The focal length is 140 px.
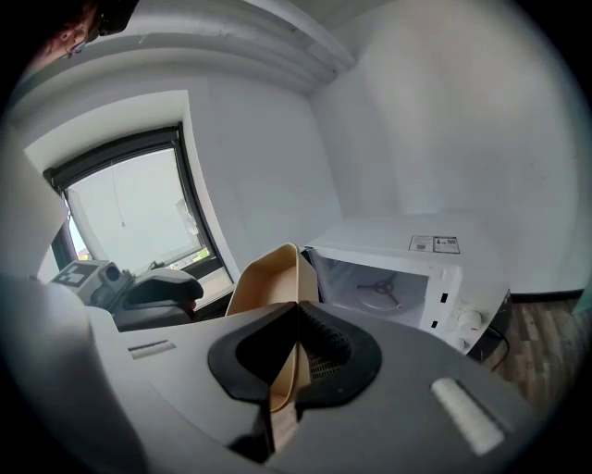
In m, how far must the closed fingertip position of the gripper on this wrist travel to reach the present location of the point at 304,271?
0.03

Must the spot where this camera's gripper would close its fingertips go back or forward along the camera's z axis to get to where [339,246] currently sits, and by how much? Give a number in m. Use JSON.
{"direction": "forward", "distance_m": 0.229}

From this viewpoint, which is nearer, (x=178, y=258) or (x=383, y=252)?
(x=383, y=252)

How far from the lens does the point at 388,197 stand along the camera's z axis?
943mm

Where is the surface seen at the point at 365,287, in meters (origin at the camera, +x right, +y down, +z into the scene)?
(0.229, 0.186, 0.424)

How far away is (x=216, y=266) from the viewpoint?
2.573ft

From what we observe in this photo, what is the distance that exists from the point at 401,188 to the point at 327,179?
0.59m

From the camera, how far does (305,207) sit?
93.7 cm

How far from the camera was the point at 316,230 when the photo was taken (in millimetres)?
1015

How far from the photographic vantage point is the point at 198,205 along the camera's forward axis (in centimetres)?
71.1

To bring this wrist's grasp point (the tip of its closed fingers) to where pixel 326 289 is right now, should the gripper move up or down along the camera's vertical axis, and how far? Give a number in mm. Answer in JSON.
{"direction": "down", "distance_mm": 133}

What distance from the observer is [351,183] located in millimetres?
1110

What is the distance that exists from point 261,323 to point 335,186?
1.29 meters

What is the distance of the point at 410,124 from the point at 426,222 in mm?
861

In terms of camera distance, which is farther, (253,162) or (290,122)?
(290,122)

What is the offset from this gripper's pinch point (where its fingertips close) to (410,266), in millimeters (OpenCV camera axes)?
(202, 6, 94)

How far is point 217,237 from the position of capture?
0.66 metres

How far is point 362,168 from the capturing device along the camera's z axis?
0.99 meters

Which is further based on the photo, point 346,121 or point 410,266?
point 346,121

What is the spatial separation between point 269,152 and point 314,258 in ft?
2.21

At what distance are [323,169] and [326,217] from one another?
40.0 centimetres

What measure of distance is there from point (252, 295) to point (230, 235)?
0.48 meters

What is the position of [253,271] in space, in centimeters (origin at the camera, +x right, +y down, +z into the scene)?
(-6.2, 5.6, 18.9)

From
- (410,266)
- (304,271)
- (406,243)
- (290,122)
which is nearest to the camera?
(304,271)

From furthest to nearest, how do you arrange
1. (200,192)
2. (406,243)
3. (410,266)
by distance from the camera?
(200,192) > (406,243) > (410,266)

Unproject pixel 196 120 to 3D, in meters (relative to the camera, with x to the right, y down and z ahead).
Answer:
(-0.463, -0.510, 0.450)

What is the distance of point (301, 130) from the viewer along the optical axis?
0.93 metres
